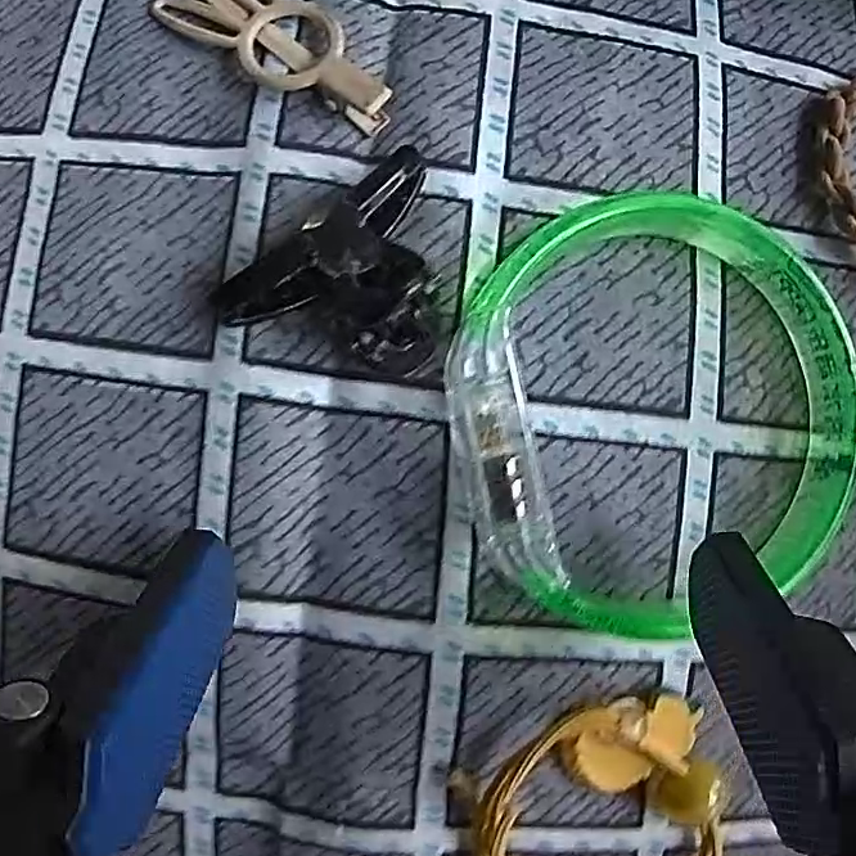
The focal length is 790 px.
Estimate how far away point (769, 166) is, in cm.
15.2
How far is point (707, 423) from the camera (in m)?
0.142
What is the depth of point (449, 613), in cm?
13.2
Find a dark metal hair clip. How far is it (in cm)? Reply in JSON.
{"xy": [373, 288], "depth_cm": 12.7}
